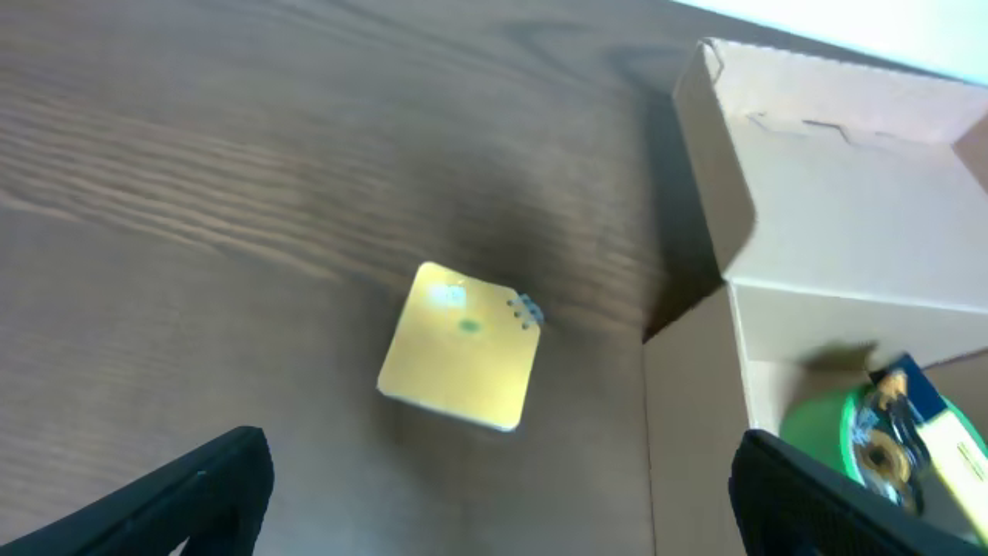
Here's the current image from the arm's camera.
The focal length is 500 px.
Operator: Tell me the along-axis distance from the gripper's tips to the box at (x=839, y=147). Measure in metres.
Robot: Only counting the approach direction, the box at (x=839, y=147) is forward of the fingertip plane by 0.223 m.
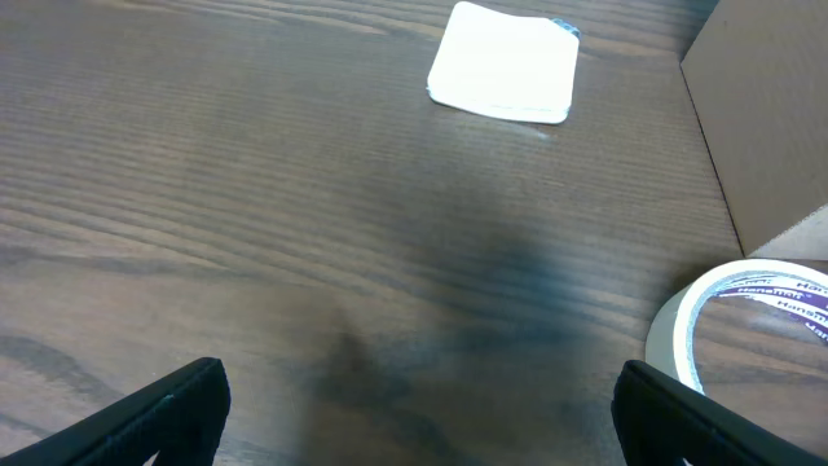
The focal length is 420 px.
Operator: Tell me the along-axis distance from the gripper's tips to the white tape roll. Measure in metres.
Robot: Only counting the approach direction, the white tape roll is forward of the fingertip plane by 0.073 m.
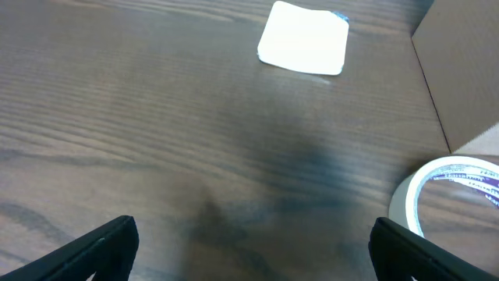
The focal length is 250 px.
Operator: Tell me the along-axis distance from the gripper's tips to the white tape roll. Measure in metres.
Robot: Only counting the approach direction, the white tape roll is forward of the fingertip plane by 0.073 m.
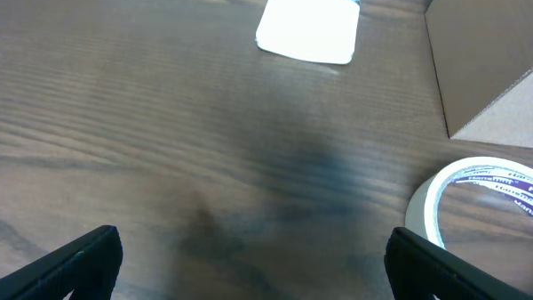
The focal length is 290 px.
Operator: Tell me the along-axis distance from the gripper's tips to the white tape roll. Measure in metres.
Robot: Only counting the approach direction, the white tape roll is forward of the fingertip plane by 0.074 m.
